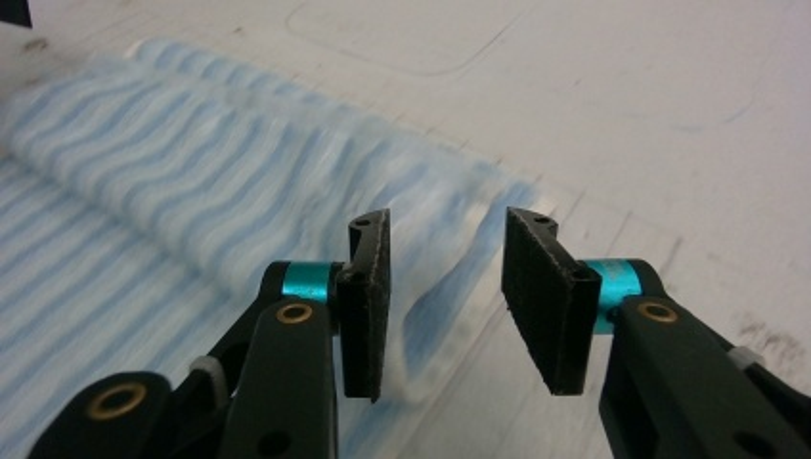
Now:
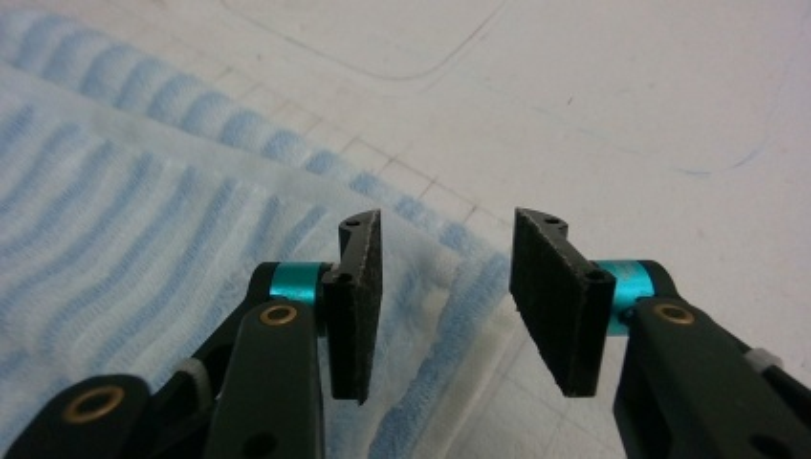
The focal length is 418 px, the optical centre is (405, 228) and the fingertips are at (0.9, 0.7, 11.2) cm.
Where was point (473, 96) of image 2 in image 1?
[495, 83]
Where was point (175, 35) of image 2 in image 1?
[253, 54]
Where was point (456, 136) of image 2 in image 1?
[481, 112]
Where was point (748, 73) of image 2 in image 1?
[735, 54]
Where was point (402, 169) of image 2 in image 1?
[438, 137]
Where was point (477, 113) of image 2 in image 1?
[499, 95]
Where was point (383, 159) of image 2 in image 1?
[423, 131]
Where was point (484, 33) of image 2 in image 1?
[503, 38]
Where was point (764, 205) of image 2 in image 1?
[753, 149]
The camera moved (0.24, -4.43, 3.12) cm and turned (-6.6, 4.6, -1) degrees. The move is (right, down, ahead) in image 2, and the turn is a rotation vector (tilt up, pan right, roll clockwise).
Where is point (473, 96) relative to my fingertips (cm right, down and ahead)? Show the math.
Same point in image 1: (495, 83)
Lens distortion: small
With the camera's turn undone = (495, 83) rotated by (6.6, -4.6, 1) degrees = (467, 31)
Parallax in y = 31 - 96 = -65 px
Pixels from centre = 31 - 228 = -197 px
Depth = (focal length * move down - pixels from centre * move ahead) / parallax = (418 * (-4.43) - (-197) * 3.12) / (-65) = (-1851.74 - (-614.64)) / (-65) = -1237.1 / (-65) = 19.0 cm
Right of the camera = (x - centre x) * depth / focal length = (473 - 405) * 19.0 / 418 = 3.1 cm
Down from the camera = (y - centre y) * depth / focal length = (96 - 228) * 19.0 / 418 = -6.0 cm
From the fingertips = (right, down, depth) - fingertips = (3.1, -6.0, 19.0) - (0.9, 0.7, 11.2) = (2.2, -6.7, 7.8) cm
If I closed now, would that point be between the fingertips? no
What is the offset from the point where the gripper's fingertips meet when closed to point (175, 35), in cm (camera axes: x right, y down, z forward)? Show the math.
Same point in image 1: (253, 54)
Lens distortion: small
With the camera's turn undone = (253, 54) rotated by (6.6, -4.6, 1) degrees = (207, -16)
Parallax in y = -16 - 35 = -51 px
Pixels from centre = -16 - 228 = -244 px
Depth = (focal length * move down - pixels from centre * move ahead) / parallax = (418 * (-4.43) - (-244) * 3.12) / (-51) = (-1851.74 - (-761.28)) / (-51) = -1090.46 / (-51) = 21.4 cm
Right of the camera: about -11.9 cm
Down from the camera: about -10.0 cm
From the fingertips = (right, down, depth) - fingertips = (-11.9, -10.0, 21.4) - (0.9, 0.7, 11.2) = (-12.8, -10.7, 10.2) cm
If I closed now, would that point be between the fingertips? no
